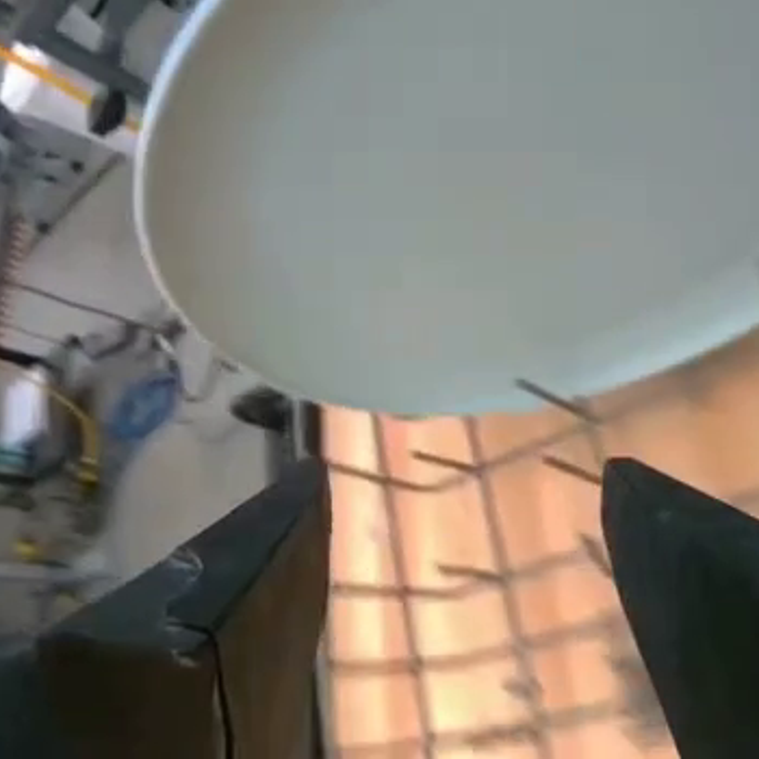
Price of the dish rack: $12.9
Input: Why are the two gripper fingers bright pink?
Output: They aren't pink; they're dark, nearly black.
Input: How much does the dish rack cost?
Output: $12.9
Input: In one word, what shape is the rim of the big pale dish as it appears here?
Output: Oval
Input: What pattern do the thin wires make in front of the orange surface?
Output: The wires cross each other to form a grid.
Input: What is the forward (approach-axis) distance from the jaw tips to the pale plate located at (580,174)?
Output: 13.9 cm
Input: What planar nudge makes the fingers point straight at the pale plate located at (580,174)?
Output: right: 4.5 cm, up: 3.9 cm
